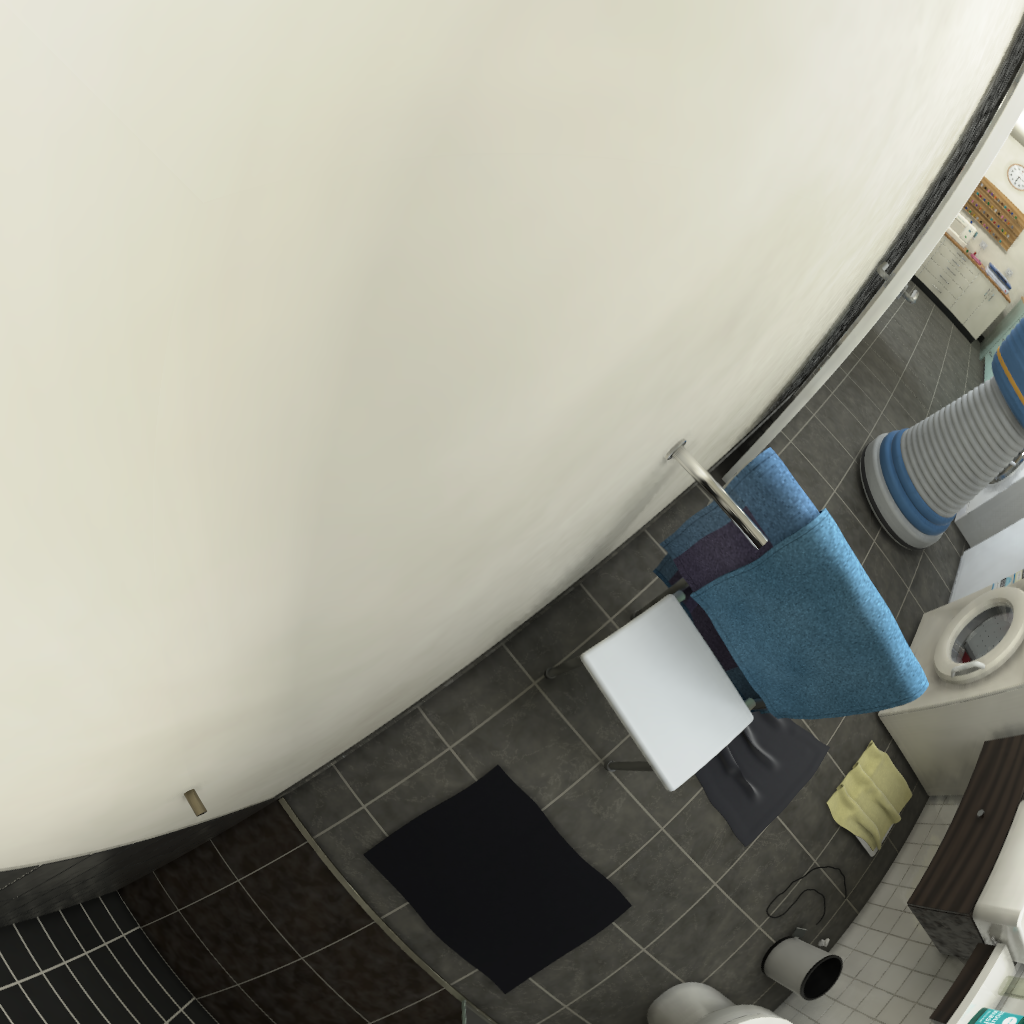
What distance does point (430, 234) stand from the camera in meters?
0.104

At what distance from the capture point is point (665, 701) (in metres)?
0.807

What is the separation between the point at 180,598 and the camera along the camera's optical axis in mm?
144

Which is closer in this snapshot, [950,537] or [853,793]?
[853,793]

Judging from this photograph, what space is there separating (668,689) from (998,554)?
2085 millimetres

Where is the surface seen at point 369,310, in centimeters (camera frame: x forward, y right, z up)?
(11.2, -3.9, 5.5)

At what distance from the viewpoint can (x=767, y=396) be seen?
1.070m

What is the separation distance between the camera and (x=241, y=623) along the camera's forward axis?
193 mm

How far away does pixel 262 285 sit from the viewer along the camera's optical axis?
0.275 feet

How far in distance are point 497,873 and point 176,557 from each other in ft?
4.243

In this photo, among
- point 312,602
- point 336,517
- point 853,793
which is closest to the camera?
point 336,517

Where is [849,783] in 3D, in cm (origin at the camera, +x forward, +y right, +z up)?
(113.3, 122.6, -98.6)

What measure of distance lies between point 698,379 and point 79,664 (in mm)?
503

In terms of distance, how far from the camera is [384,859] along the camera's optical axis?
959 mm

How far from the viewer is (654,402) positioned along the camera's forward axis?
1.222ft

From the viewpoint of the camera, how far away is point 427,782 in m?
1.082

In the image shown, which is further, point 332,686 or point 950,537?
point 950,537

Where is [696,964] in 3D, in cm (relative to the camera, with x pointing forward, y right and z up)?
(84.9, 58.3, -143.0)

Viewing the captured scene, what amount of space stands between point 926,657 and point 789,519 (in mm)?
1470

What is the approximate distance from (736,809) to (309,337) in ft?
5.191

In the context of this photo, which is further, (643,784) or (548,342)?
(643,784)

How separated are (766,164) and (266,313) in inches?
9.63

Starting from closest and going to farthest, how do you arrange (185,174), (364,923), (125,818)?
(185,174), (125,818), (364,923)
